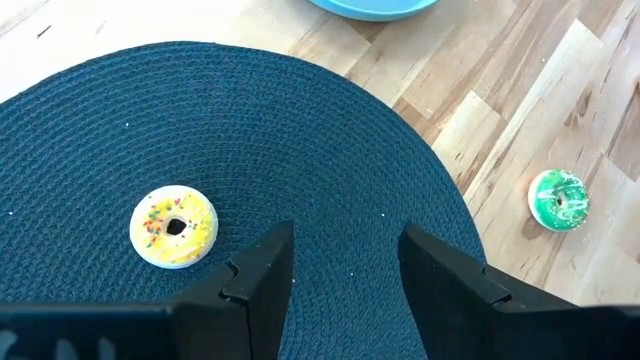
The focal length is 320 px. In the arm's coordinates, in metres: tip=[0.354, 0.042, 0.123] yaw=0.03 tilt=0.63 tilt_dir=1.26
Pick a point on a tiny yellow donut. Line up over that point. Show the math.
Tiny yellow donut: pixel (174, 227)
Spot straight below the gripper: (296, 251)
Gap right in the picture ≈ -0.080 m
Gap up in the picture ≈ 0.013 m
Picture right, in the arm's axes = (cos(yaw), sin(yaw)) = (cos(0.03), sin(0.03)) = (1.000, 0.030)
Picture up, in the arm's axes = (-sin(yaw), cos(yaw)) = (-0.030, 1.000)
Move = gap right · picture right + gap up · picture up = -0.080 · (1.000, 0.030) + 0.013 · (-0.030, 1.000) = (-0.080, 0.011) m
Goal = tip + move = (0.354, 0.042) + (-0.080, 0.011) = (0.274, 0.053) m
Distance to move = √((-0.080)² + 0.011²) = 0.081 m
Already lined up (within 0.02 m)? 0.081 ≥ 0.02, so no
